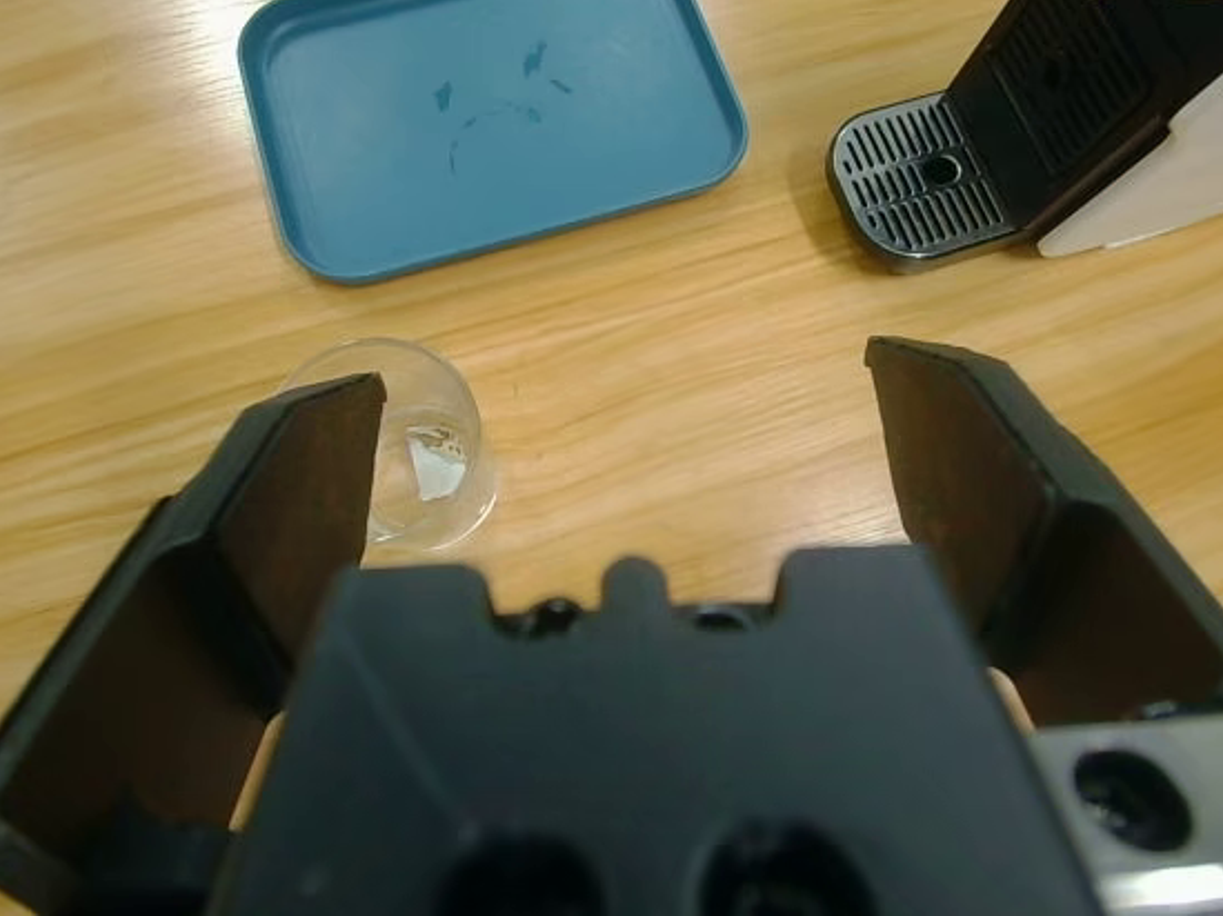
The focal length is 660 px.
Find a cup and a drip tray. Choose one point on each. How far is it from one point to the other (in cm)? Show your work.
Cup: at (434, 481), depth ≈ 29.6 cm
Drip tray: at (908, 181), depth ≈ 32.2 cm
Difference across the image ≈ 26.7 cm
Depth difference = 32.2 - 29.6 = 2.6 cm
Total distance = √(difference across the image² + depth difference²) = √(26.7² + 2.6²) = 26.8 cm
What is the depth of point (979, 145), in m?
0.324
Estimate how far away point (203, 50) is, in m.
0.347
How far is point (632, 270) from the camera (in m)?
0.330
